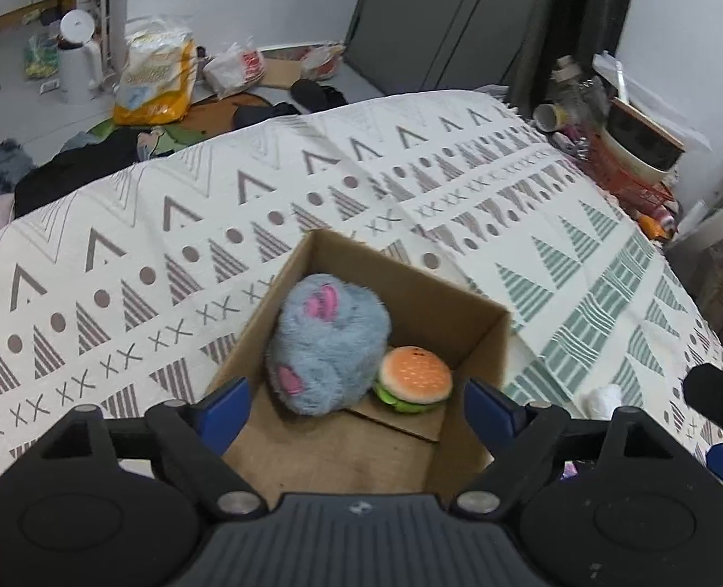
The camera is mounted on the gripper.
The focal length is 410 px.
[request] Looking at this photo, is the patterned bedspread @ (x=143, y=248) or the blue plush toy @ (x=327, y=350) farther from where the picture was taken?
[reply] patterned bedspread
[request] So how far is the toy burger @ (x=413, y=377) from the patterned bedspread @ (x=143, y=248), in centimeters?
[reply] 25.1
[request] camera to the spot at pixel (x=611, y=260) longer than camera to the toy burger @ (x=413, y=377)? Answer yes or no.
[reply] yes
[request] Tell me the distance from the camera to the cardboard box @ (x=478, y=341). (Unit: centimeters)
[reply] 29.6
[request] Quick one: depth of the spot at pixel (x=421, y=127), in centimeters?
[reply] 52.5
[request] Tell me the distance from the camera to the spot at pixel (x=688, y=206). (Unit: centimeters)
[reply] 80.2
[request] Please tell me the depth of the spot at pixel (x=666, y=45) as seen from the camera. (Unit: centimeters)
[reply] 65.9
